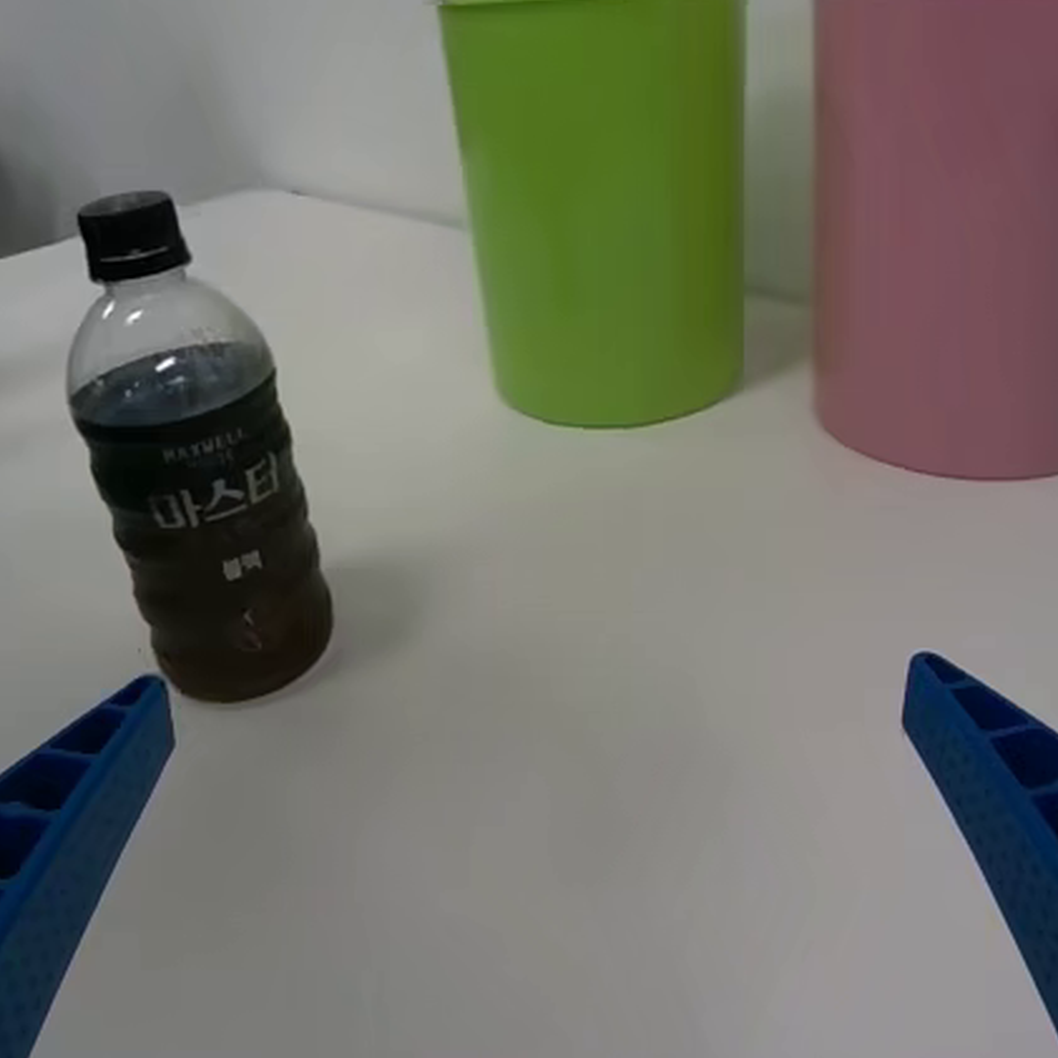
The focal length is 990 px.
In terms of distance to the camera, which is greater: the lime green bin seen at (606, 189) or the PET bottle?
The lime green bin
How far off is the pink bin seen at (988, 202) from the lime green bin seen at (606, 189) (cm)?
16.8 centimeters
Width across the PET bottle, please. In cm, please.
6.6 centimeters
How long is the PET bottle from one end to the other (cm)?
18.6 centimeters
